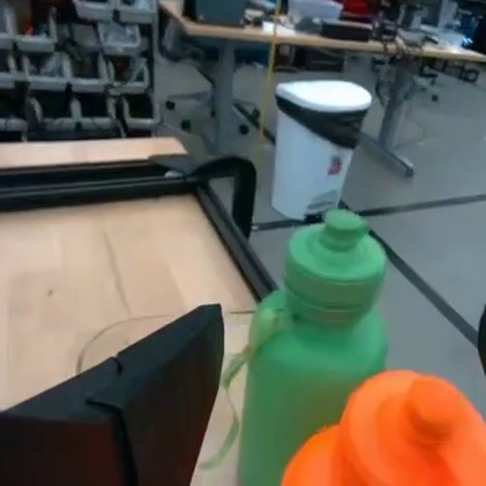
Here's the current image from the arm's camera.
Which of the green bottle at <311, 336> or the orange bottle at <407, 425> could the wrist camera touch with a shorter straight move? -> The orange bottle
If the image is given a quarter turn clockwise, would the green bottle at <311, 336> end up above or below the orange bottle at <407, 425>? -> Above
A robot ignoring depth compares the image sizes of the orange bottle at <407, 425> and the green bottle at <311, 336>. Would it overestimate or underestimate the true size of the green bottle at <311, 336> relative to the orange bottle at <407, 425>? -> Underestimate
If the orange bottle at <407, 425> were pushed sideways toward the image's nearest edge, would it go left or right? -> Right
